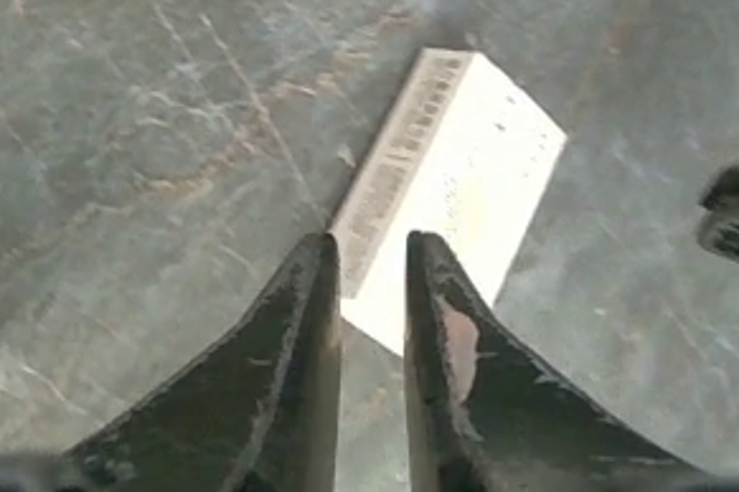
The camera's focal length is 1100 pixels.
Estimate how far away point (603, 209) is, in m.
0.258
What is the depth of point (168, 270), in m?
0.187
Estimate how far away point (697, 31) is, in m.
0.279
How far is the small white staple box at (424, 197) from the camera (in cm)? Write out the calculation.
Actual size ≈ 3.4 cm
Opposite edges: (364, 167), (518, 244)
Apparent size = √((518 - 364)² + (244 - 167)²) = 172 px
Distance = focal length · actual size / apparent size = 1100 · 3.4 / 172 = 21.7 cm
